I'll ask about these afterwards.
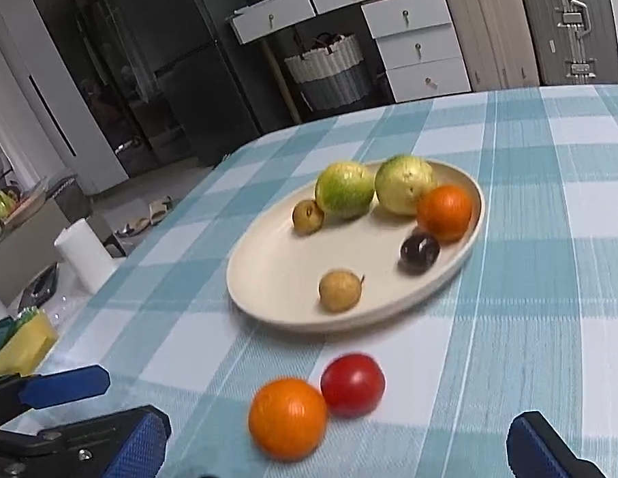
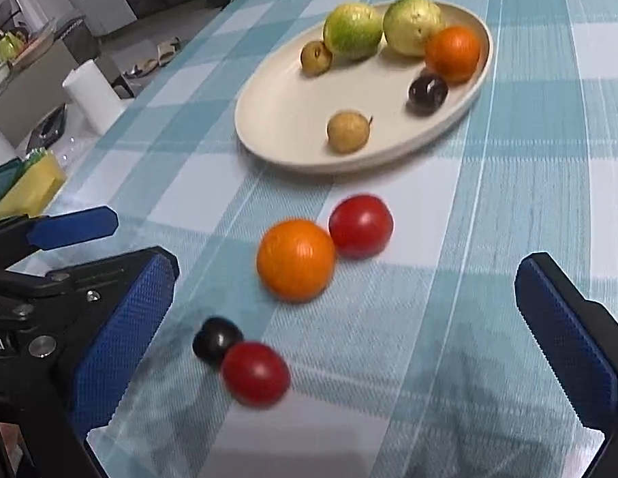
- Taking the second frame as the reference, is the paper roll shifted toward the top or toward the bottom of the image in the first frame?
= toward the bottom
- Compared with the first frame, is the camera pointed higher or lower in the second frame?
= lower
